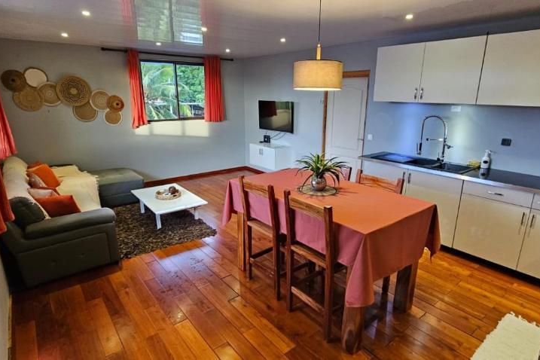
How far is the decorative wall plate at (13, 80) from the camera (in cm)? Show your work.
Edge pixels: (0, 80), (25, 80)
Real span ~ 35.5 cm
Span in pixels = 25 - 0 = 25 px
Focal length ~ 310 px
Distance = focal length * real span / span in pixels = 310 * 35.5 / 25 = 440.2 cm
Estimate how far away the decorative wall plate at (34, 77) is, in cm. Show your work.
Edge pixels: (24, 77), (47, 77)
Real span ~ 34.5 cm
Span in pixels = 47 - 24 = 23 px
Distance = focal length * real span / span in pixels = 310 * 34.5 / 23 = 465.0 cm
